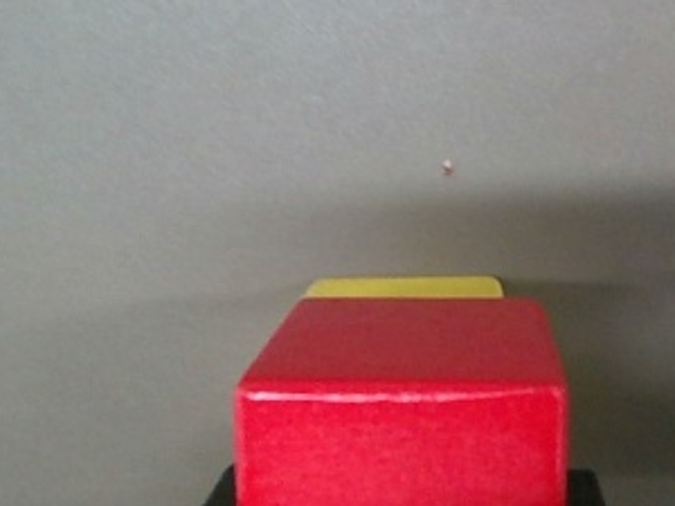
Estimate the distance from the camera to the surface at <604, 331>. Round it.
23 centimetres.
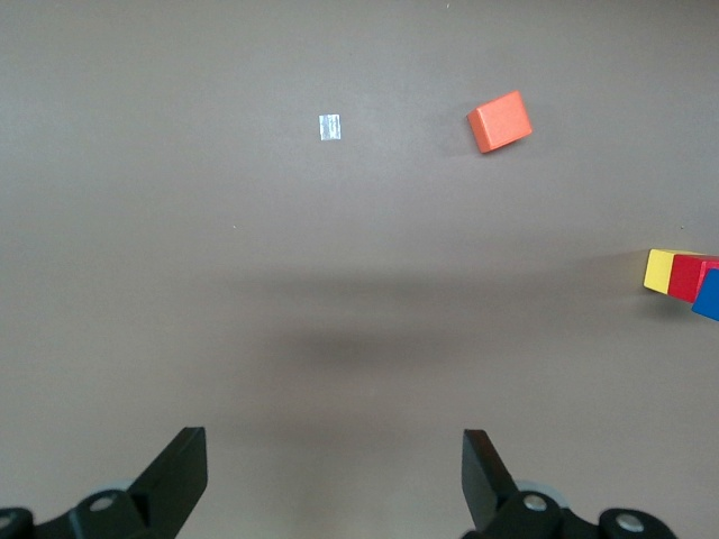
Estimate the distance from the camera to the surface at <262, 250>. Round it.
56 centimetres.
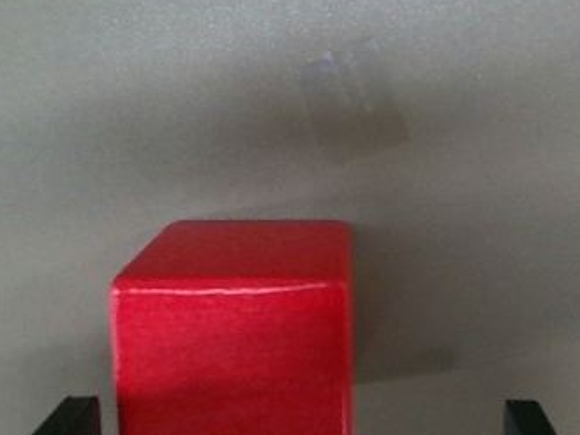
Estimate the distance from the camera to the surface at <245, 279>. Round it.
14 centimetres.
